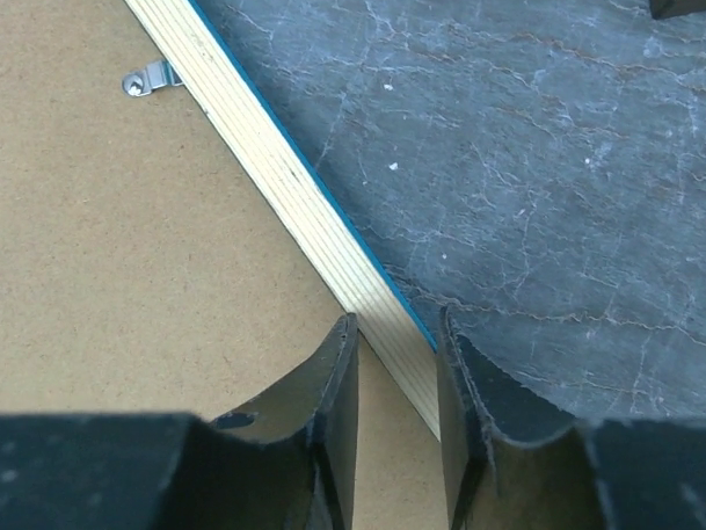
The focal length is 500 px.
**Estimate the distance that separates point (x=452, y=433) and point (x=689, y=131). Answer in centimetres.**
13.1 centimetres.

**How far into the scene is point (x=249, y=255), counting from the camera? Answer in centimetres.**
16.2 centimetres.

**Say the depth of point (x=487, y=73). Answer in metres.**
0.159 metres.

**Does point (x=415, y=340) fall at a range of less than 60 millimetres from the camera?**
No.

